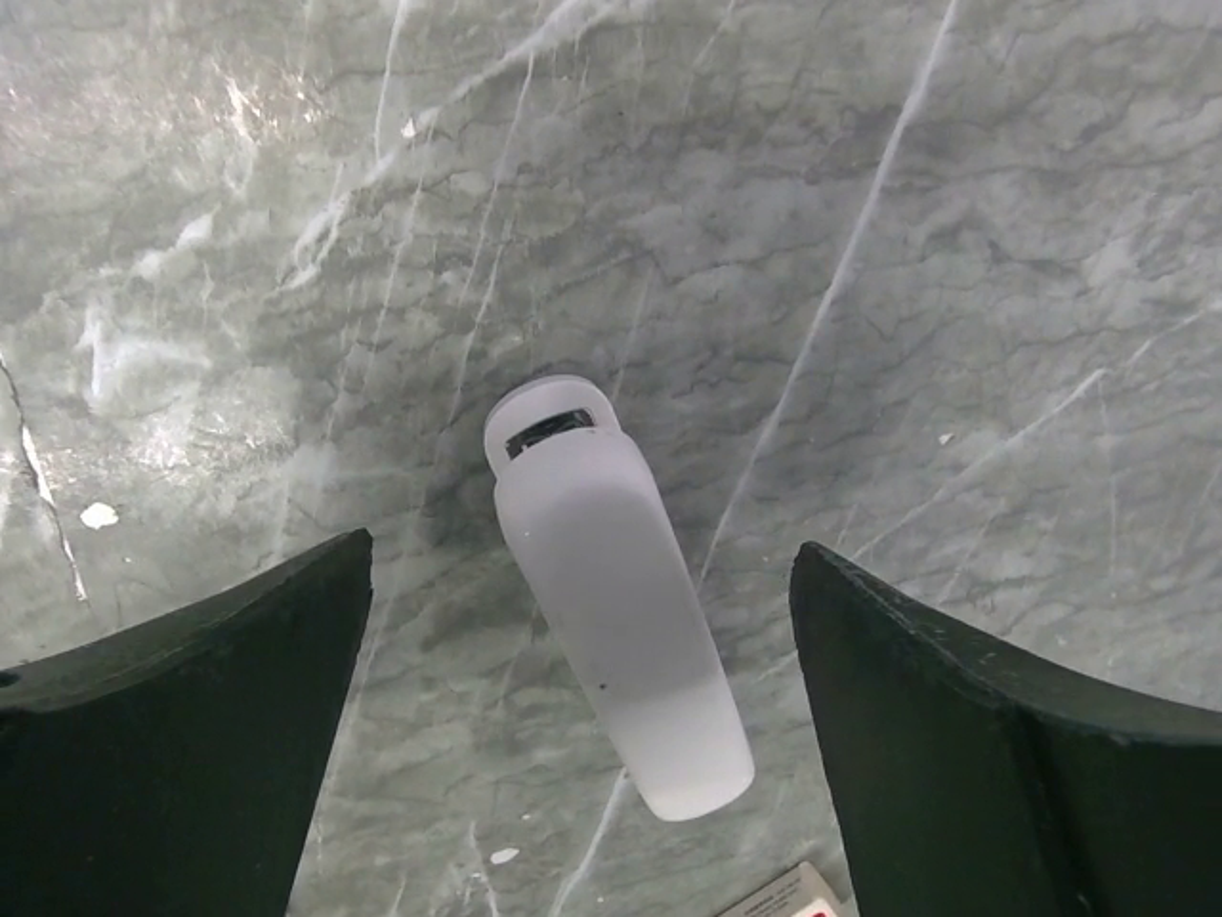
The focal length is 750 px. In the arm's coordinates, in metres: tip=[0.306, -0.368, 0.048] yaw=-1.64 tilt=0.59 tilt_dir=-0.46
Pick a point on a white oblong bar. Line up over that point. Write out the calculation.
White oblong bar: at (621, 631)
Where the gripper would land: (578, 552)
Offset right in the picture ≈ 0.006 m
Offset up in the picture ≈ -0.009 m
Picture right, in the arm's axes = (cos(yaw), sin(yaw)) = (cos(-1.64), sin(-1.64)) = (-0.069, -0.998)
Picture up, in the arm's axes = (-sin(yaw), cos(yaw)) = (0.998, -0.069)
Move = offset right * picture right + offset up * picture up = 0.006 * (-0.069, -0.998) + (-0.009) * (0.998, -0.069) = (-0.009, -0.005) m
Target = tip + move = (0.306, -0.368) + (-0.009, -0.005) = (0.297, -0.373) m
Distance to move = sqrt((-0.009)^2 + (-0.005)^2) = 0.010 m
Already lined up (within 0.02 m)? 0.010 < 0.02, so yes
